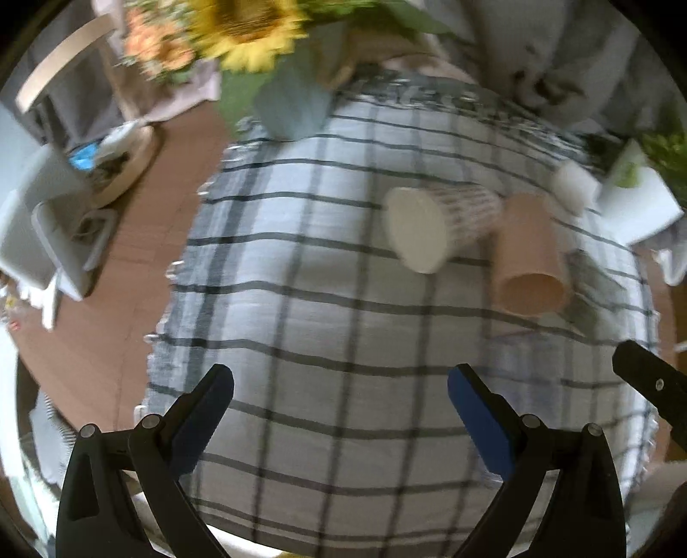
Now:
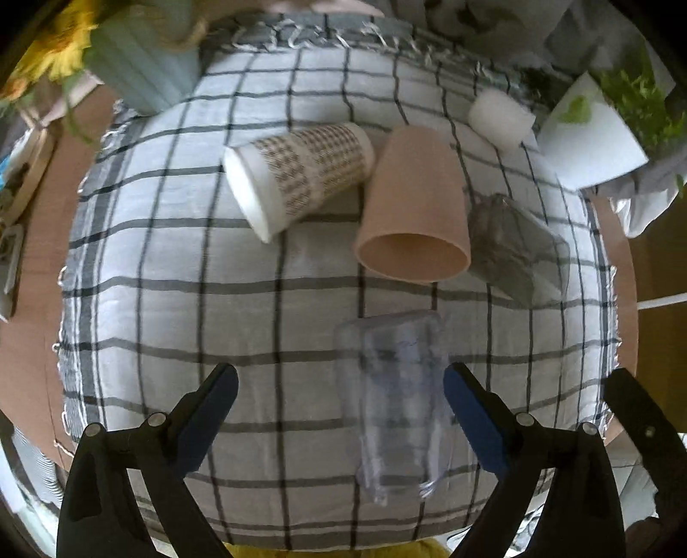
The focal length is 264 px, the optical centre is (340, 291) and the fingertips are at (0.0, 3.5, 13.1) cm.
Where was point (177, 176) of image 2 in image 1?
[323, 202]
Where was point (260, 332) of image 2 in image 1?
[409, 348]
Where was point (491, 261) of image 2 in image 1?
[571, 304]
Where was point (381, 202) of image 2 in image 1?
[515, 250]
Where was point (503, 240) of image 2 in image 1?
[583, 285]
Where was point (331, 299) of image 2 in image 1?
[467, 326]
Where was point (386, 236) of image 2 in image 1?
[523, 276]
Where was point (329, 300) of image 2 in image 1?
[465, 326]
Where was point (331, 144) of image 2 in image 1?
[480, 201]
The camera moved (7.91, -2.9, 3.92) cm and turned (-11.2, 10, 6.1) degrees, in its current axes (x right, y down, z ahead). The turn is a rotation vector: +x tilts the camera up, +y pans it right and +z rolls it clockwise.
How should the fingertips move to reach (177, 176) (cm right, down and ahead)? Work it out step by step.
Match in image 1: (323, 202)
Lens distortion: too large to triangulate
Estimated depth ~ 19.0 cm
Right of the camera ~ -14.9 cm
Down from the camera ~ -10.5 cm
From the fingertips = (right, down, depth) - fingertips = (-14.9, -10.5, 19.0) - (0.0, 3.5, 13.1) = (-14.9, -14.0, 5.9) cm
If I closed now, would that point be between the fingertips? no
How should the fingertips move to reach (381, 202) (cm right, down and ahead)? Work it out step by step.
Match in image 1: (515, 250)
Lens distortion: too large to triangulate
Estimated depth ~ 14.7 cm
Right of the camera ~ 2.4 cm
Down from the camera ~ -5.2 cm
From the fingertips = (right, down, depth) - fingertips = (2.4, -5.2, 14.7) - (0.0, 3.5, 13.1) = (2.4, -8.7, 1.6) cm
If I closed now, would that point be between the fingertips? no
